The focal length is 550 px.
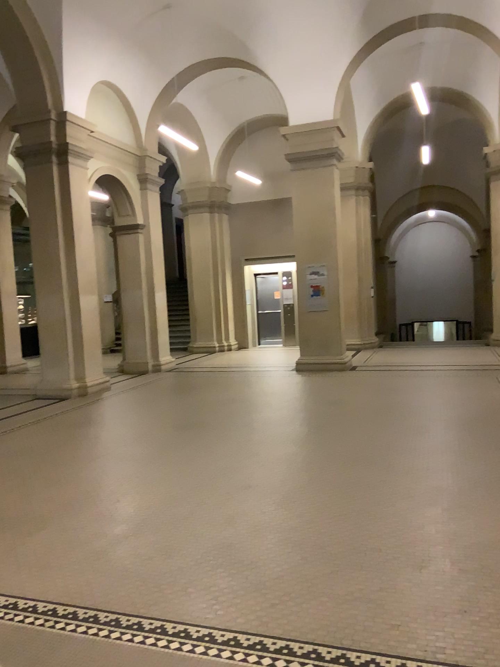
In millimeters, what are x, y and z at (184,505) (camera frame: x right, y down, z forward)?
(-475, 1331, 4105)

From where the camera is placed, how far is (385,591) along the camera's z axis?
2.83 m

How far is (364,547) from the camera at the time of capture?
3.31m

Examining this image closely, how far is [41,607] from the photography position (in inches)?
112

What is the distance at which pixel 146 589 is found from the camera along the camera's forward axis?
2.97 meters

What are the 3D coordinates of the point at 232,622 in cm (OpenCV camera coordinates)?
(-8, 141, 262)

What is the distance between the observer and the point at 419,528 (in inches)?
138

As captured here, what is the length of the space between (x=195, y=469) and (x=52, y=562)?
1728 millimetres

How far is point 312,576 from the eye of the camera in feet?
9.91

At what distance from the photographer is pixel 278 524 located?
372 cm

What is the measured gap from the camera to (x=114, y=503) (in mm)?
4219

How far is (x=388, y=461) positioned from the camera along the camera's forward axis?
15.8 ft

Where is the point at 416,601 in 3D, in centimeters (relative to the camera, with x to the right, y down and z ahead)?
(83, 136, 272)

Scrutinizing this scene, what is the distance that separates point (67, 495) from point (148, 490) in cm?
64
